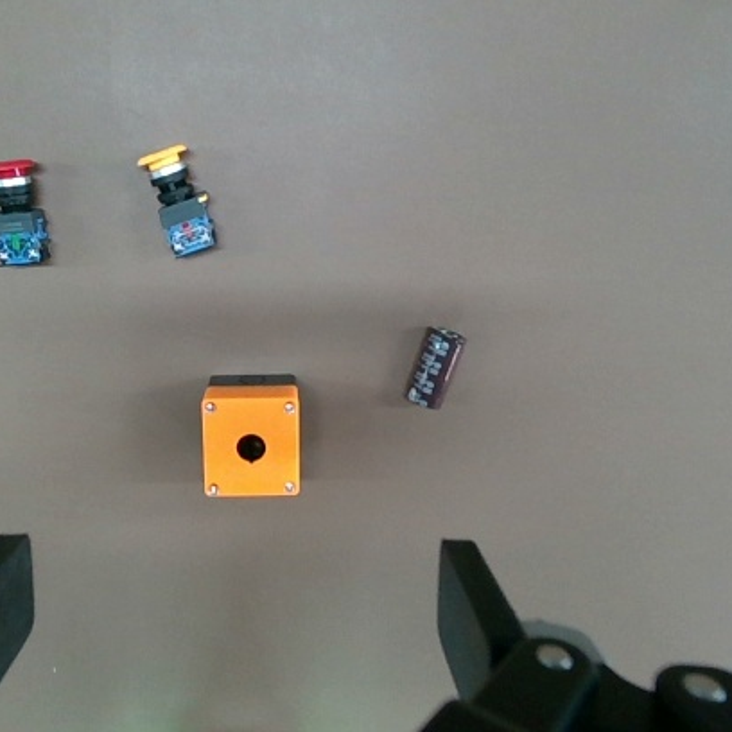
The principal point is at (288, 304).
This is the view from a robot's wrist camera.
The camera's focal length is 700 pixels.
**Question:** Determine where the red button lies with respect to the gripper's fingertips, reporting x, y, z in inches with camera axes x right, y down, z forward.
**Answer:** (-7.6, -5.0, 13.9)

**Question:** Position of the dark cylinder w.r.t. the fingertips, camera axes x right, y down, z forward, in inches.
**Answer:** (5.0, -0.3, 15.1)

